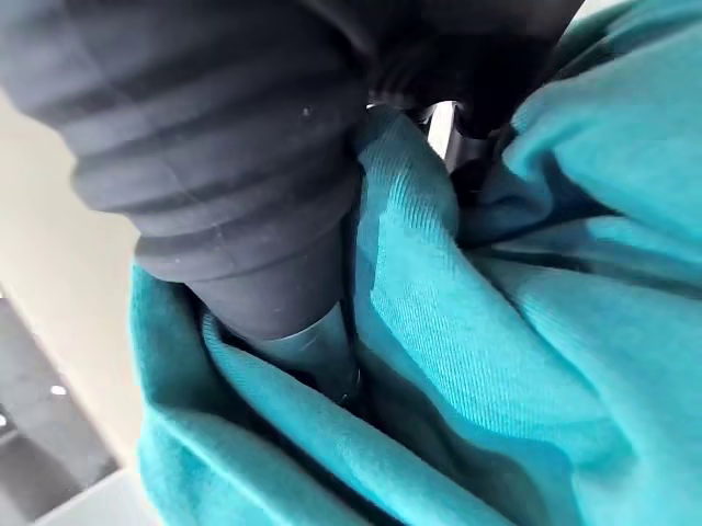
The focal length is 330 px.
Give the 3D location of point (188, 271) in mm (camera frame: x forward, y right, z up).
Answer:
(64, -29, 1)

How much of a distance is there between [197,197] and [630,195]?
76 mm

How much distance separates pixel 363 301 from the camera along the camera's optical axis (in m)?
0.073

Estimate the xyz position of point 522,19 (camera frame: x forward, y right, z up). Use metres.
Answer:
(0.068, 0.038, 0.053)

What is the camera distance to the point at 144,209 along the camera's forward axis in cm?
6.3

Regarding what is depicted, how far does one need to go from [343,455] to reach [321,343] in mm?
22

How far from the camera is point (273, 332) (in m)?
0.070

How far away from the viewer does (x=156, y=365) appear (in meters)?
0.070

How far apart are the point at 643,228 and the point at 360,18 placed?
0.209ft

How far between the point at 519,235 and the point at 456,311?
0.026 metres

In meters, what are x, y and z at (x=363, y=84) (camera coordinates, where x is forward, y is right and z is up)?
(0.066, 0.005, 0.038)

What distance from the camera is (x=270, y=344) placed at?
7.3 cm

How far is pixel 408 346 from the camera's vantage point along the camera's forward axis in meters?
0.072

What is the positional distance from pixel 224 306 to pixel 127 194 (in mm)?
27

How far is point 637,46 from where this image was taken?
2.47 inches

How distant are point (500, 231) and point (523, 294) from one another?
18mm

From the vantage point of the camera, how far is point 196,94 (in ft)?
0.167

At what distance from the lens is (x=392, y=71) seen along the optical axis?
0.250 ft
